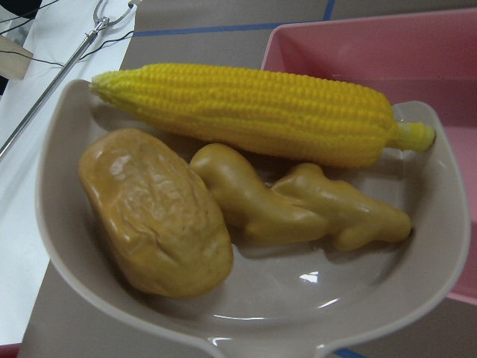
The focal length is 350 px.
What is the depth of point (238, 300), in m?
0.18
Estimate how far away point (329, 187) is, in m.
0.18
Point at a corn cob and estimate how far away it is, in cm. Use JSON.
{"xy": [335, 123], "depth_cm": 18.0}
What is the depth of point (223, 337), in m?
0.15
